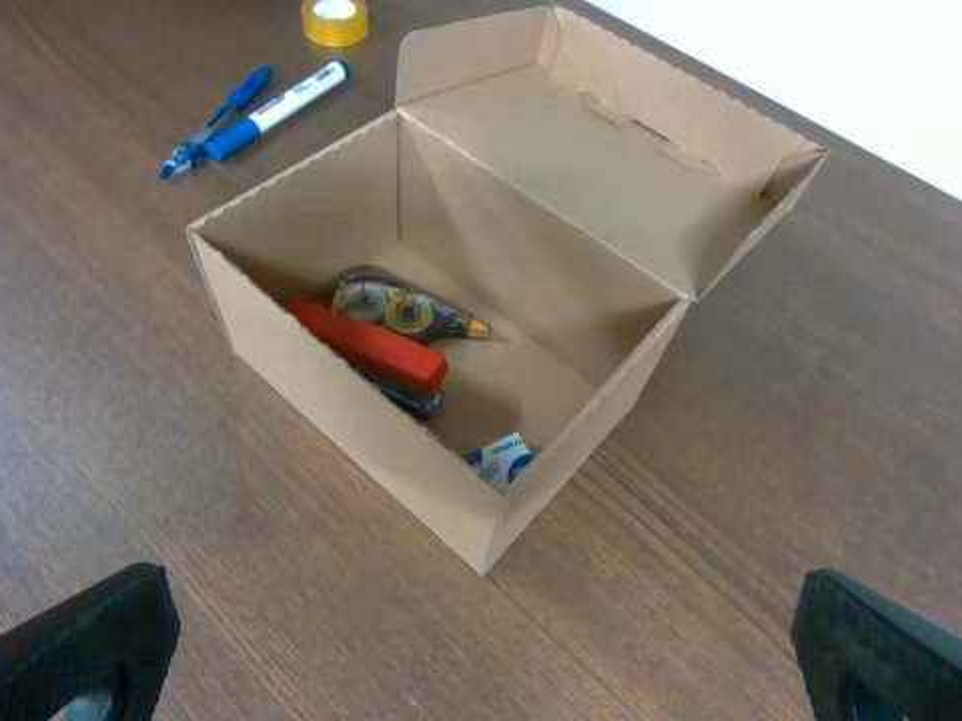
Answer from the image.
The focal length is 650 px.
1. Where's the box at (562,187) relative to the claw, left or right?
right
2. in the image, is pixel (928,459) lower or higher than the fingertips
higher
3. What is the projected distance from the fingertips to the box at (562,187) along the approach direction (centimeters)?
27.5
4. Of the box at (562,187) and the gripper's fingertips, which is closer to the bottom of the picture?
the gripper's fingertips
